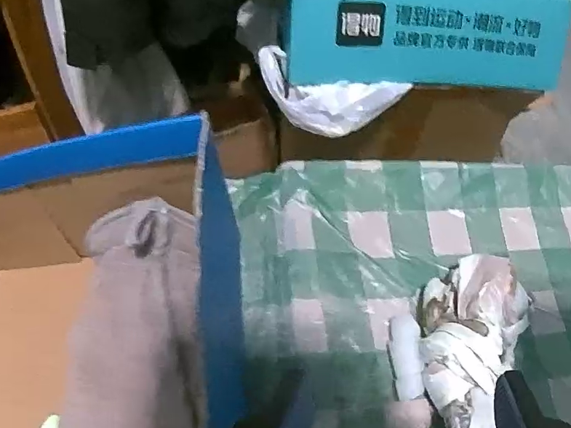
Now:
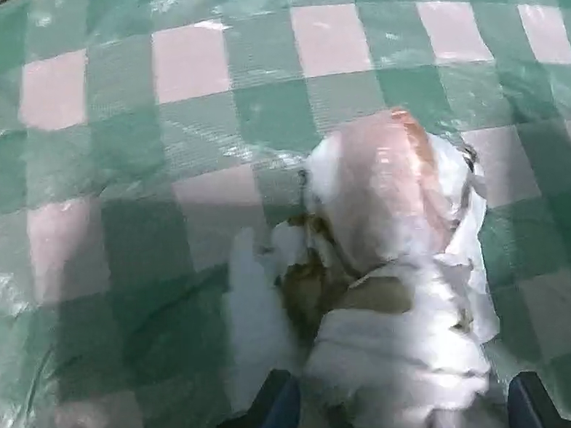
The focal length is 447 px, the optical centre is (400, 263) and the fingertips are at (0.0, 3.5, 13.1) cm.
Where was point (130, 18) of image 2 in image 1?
[411, 198]
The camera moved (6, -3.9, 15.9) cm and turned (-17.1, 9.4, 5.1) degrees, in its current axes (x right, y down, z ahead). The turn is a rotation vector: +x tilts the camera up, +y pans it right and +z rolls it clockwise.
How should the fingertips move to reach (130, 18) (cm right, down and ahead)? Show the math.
Same point in image 1: (411, 198)
Lens distortion: too large to triangulate
Depth ≈ 13.9 cm
Right of the camera ≈ -11.2 cm
Down from the camera ≈ -10.1 cm
Offset = (right, down, depth) − fingertips = (-11.2, -10.1, 13.9) − (0.0, 3.5, 13.1) = (-11.2, -13.6, 0.8) cm
Between the fingers? no
